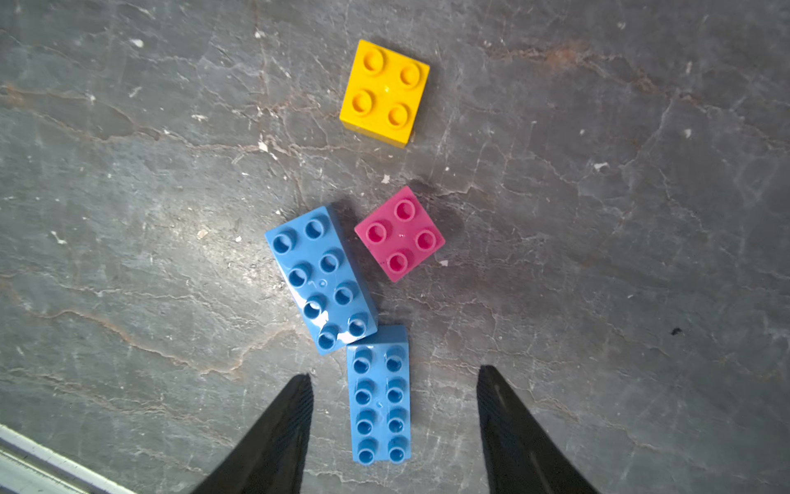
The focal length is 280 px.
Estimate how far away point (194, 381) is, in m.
0.161
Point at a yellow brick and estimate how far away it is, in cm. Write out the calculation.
Location: (388, 78)
Opposite edges: (348, 83), (418, 104)
Size in pixels = √((418 − 348)² + (104 − 83)²) = 73 px
Actual size ≈ 3.2 cm
Depth = focal length × actual size ÷ size in pixels = 280 × 3.2 ÷ 73 = 12.3 cm
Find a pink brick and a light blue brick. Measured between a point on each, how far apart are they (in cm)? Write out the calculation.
Pink brick: at (399, 234), depth ≈ 13.0 cm
Light blue brick: at (325, 282), depth ≈ 13.2 cm
Difference across the image ≈ 4.1 cm
Depth difference = 13.2 − 13.0 = 0.2 cm
Distance = √(difference across the image² + depth difference²) = √(4.1² + 0.2²) = 4.1 cm
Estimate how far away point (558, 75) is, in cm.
13.9
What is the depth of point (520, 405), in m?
0.069
